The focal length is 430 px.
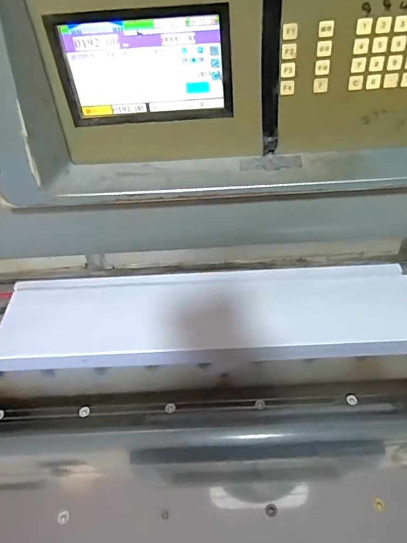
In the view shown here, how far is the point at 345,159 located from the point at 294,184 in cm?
6.7

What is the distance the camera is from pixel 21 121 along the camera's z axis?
410mm

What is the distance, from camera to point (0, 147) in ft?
1.41

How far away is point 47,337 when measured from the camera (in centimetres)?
81.0

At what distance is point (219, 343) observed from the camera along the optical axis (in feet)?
2.62

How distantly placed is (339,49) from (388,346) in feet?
1.83

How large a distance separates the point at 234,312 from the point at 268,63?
0.49 m

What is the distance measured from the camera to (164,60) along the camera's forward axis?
412 mm

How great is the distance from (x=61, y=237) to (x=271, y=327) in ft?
1.32

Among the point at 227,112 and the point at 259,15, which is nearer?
the point at 259,15

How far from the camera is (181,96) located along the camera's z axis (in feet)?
1.43

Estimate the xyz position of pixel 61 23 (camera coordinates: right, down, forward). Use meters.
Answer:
(-0.131, -0.229, 0.388)

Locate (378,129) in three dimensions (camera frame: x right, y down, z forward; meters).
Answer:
(0.193, -0.156, 0.457)

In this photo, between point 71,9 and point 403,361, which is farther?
point 403,361

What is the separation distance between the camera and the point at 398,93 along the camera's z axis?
0.43 m

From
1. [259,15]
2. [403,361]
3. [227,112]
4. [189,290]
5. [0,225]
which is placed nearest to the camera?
[259,15]

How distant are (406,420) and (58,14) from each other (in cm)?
108.3

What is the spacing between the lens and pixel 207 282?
0.81 meters

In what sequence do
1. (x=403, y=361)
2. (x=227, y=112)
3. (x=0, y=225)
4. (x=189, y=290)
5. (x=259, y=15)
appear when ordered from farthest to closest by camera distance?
(x=403, y=361) → (x=189, y=290) → (x=0, y=225) → (x=227, y=112) → (x=259, y=15)

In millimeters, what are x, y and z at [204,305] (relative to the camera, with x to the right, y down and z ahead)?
(3, 61, 803)

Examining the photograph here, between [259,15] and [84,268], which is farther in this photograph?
[84,268]

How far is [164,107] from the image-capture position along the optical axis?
1.467ft

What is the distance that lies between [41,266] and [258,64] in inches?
23.82
